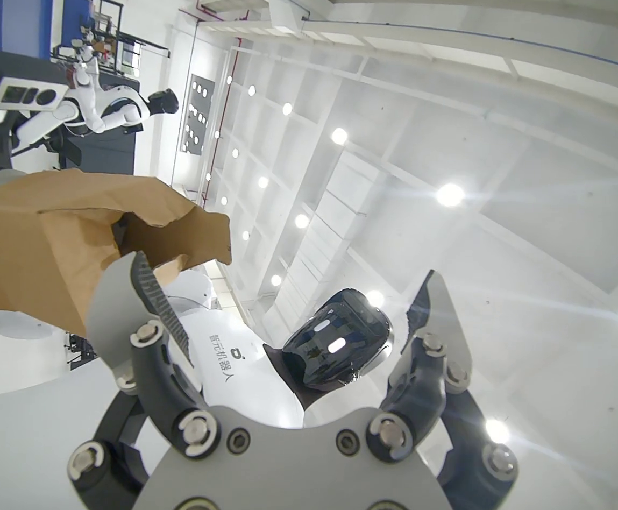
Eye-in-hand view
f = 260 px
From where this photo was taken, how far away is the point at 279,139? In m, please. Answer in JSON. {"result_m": 6.11}
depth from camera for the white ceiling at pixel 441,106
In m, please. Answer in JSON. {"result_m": 3.94}
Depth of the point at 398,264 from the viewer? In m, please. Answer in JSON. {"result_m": 4.36}
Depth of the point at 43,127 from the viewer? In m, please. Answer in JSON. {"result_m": 1.69}
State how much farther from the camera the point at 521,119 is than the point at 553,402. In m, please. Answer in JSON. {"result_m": 0.47}
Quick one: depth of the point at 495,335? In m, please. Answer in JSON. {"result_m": 3.19}
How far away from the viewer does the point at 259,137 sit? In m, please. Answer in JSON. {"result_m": 6.79}
